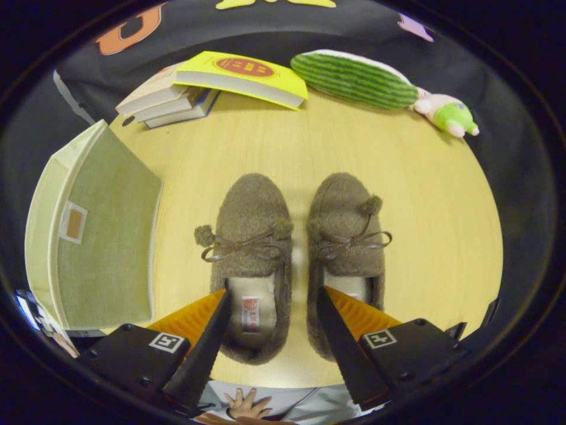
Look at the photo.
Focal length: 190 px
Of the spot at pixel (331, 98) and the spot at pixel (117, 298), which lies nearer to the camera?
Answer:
The spot at pixel (117, 298)
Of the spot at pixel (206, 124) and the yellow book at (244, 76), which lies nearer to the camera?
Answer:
The yellow book at (244, 76)
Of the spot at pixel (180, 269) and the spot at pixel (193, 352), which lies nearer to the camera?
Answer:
The spot at pixel (193, 352)
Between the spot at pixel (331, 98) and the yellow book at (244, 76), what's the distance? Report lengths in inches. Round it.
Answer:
Around 9 inches
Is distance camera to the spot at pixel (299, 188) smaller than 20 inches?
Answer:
Yes
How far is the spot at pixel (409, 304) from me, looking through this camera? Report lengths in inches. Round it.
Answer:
Around 8 inches
